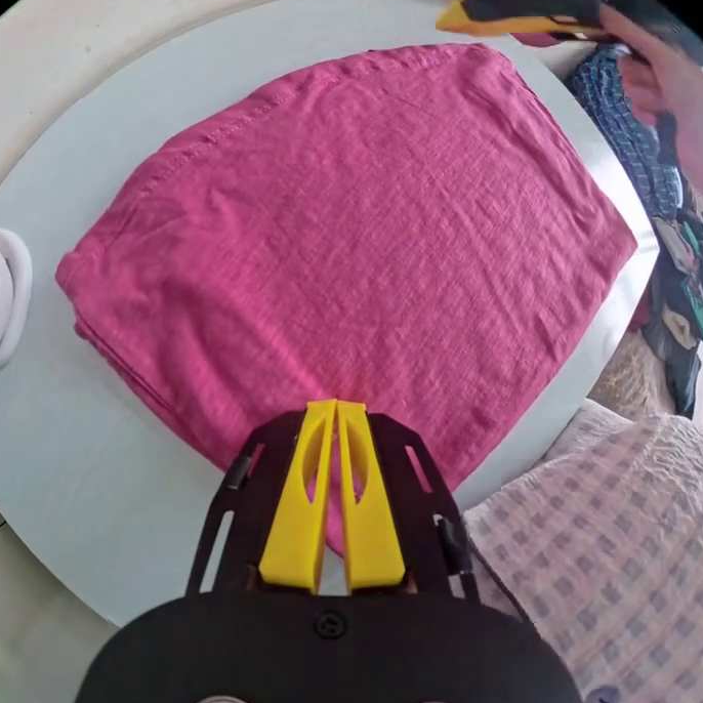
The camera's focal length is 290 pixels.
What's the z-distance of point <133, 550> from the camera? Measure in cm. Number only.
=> 18.4
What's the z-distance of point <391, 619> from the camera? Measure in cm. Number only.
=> 3.9
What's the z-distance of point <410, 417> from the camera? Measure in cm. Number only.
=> 22.6
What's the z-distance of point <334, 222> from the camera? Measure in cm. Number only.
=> 21.8
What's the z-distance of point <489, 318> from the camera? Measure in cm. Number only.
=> 25.0
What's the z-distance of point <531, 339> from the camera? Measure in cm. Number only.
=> 25.9
